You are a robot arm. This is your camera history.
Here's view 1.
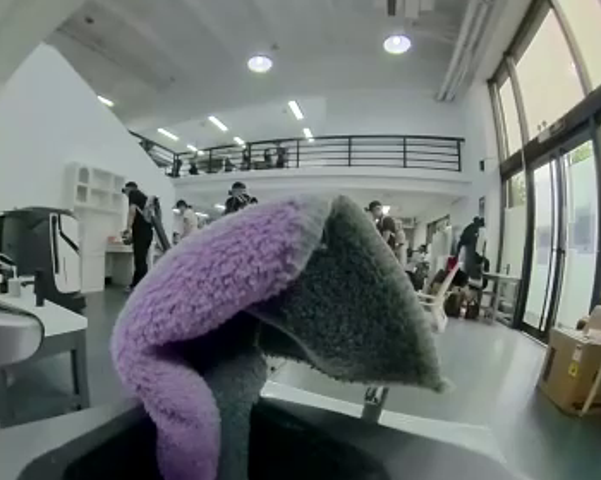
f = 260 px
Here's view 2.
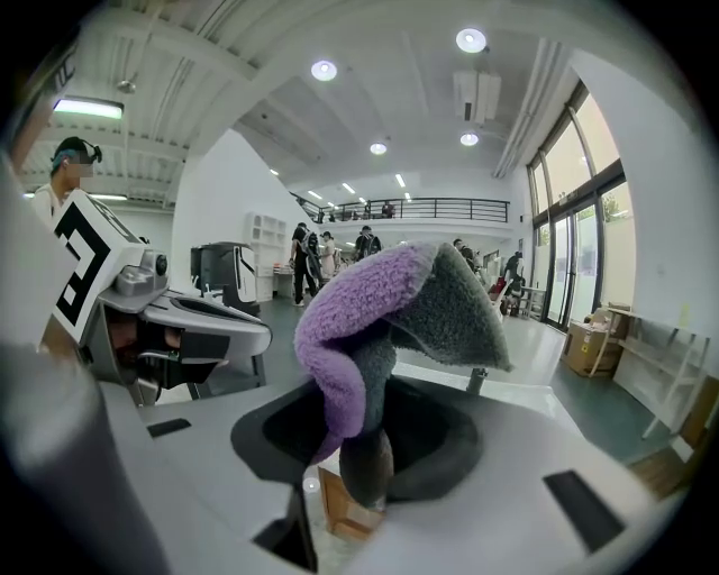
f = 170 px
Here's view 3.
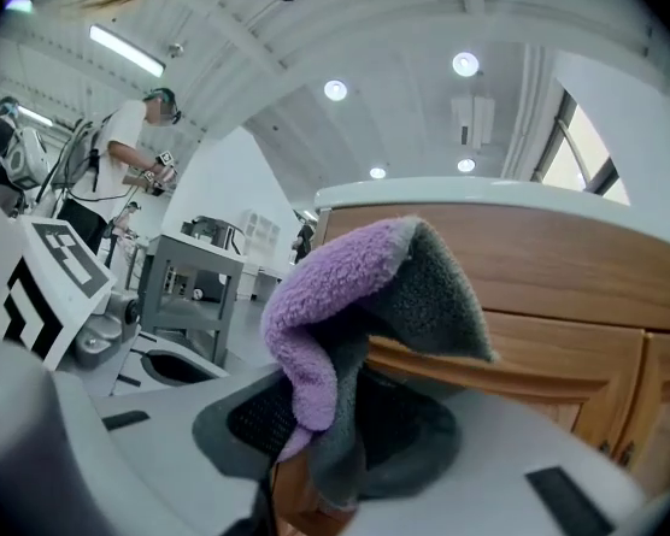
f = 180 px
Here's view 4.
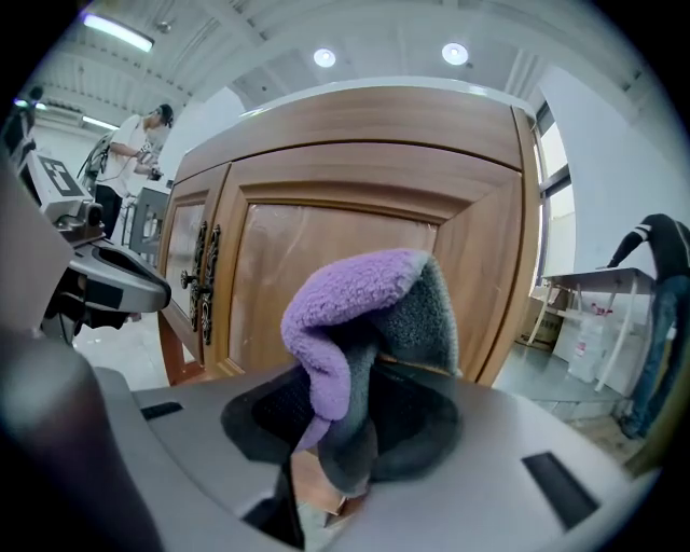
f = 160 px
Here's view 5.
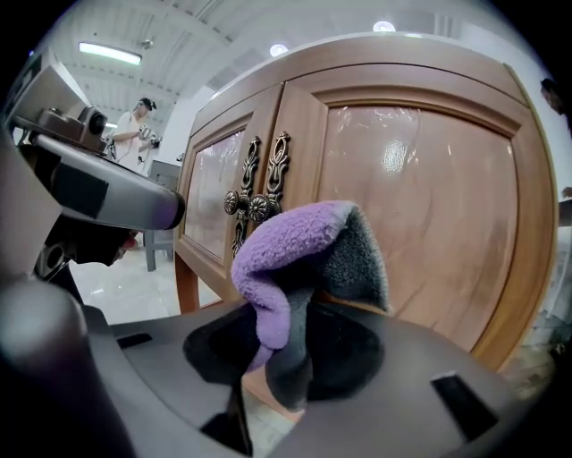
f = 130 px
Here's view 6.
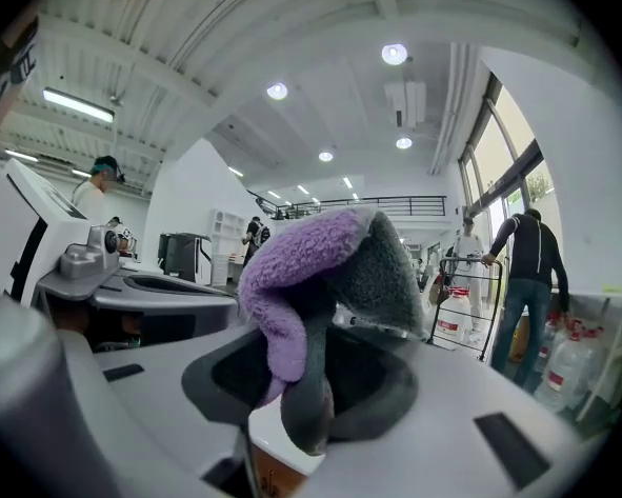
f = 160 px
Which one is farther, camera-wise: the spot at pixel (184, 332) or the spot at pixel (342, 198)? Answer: spot at pixel (342, 198)
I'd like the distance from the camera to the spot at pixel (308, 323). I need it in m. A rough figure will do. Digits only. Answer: 0.1
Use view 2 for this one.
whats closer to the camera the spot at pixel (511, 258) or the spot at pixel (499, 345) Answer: spot at pixel (499, 345)
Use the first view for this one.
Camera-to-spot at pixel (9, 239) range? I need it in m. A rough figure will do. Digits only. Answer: 1.3
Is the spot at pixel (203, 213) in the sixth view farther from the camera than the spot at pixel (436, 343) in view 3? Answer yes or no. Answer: yes
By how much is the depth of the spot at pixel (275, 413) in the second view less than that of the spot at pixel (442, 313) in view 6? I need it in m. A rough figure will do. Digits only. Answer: 1.1
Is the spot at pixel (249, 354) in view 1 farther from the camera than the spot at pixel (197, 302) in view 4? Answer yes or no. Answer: no
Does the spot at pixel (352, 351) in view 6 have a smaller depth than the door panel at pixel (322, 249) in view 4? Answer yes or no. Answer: yes
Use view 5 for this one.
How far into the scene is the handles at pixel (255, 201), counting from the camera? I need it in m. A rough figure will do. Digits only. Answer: 0.1
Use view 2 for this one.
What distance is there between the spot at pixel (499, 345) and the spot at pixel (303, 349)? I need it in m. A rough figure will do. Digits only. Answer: 0.1
